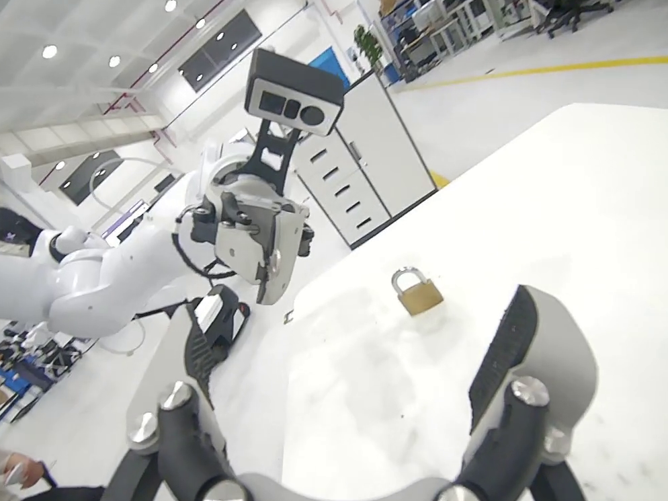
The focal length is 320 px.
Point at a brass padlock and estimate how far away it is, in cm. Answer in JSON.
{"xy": [420, 296], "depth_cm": 37.4}
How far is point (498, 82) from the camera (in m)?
3.053
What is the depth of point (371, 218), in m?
2.171
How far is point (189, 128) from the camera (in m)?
5.654
